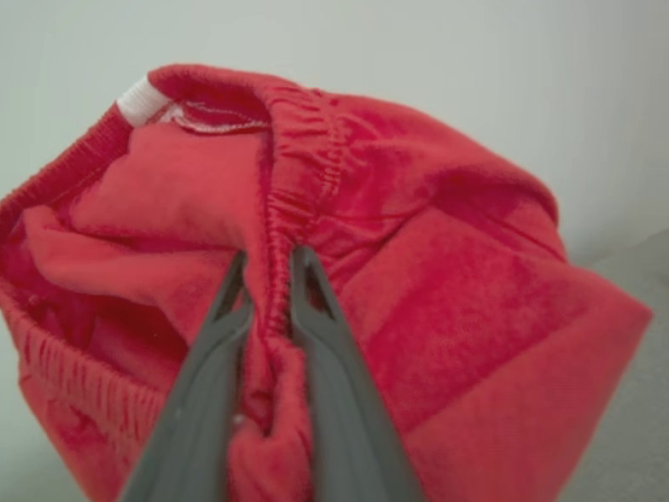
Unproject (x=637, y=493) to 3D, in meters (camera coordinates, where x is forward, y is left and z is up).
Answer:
(0.296, -0.189, -0.152)

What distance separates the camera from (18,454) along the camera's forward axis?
0.397 meters

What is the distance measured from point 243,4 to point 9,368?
389 mm

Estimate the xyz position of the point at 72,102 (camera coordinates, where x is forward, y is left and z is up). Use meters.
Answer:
(0.282, 0.198, 0.113)

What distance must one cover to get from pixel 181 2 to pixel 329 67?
13.7 centimetres

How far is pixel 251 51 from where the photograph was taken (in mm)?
326

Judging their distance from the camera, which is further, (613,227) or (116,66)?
(613,227)

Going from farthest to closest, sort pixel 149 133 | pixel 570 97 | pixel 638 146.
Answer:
pixel 638 146
pixel 570 97
pixel 149 133

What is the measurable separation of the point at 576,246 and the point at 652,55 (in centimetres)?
26.1

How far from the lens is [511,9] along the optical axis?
42.2cm

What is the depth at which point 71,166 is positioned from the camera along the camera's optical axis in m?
0.136

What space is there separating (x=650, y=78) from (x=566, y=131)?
0.466 ft

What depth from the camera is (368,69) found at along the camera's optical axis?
382 mm

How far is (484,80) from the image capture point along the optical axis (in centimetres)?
44.7

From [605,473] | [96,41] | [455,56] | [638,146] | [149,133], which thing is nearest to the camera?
[149,133]

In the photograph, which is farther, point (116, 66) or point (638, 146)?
point (638, 146)

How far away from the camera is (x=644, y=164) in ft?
2.086

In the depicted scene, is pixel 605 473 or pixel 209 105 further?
pixel 605 473

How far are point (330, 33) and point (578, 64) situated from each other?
0.313m

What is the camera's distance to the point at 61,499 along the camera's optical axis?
0.977 feet

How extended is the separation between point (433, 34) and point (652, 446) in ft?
1.202

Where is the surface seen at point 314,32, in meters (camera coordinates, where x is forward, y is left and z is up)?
(0.343, 0.016, 0.186)

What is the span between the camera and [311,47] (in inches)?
13.72
